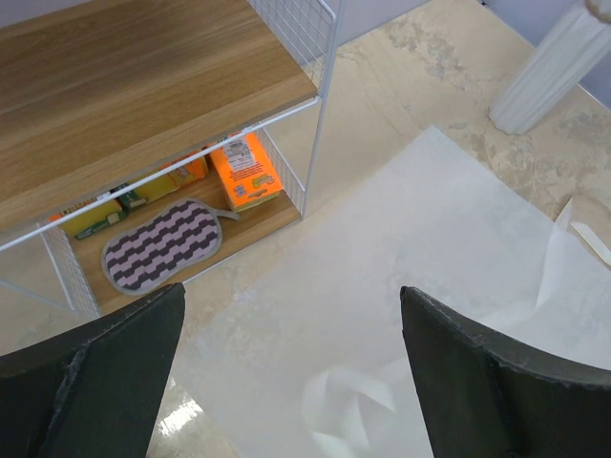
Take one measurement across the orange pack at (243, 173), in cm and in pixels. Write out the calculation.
Real span ≈ 7.0 cm
Edge pixels: (223, 182), (270, 162)
Span in the image = √((270 − 223)² + (182 − 162)²) = 51 px
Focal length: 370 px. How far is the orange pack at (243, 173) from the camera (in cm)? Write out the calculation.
Distance = focal length × real span / span in the image = 370 × 7.0 / 51 = 50.8 cm
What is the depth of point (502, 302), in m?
0.537
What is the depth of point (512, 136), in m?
0.658
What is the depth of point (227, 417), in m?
0.445
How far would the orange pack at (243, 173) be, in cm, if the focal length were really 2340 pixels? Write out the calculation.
Distance = focal length × real span / span in the image = 2340 × 7.0 / 51 = 321.2 cm
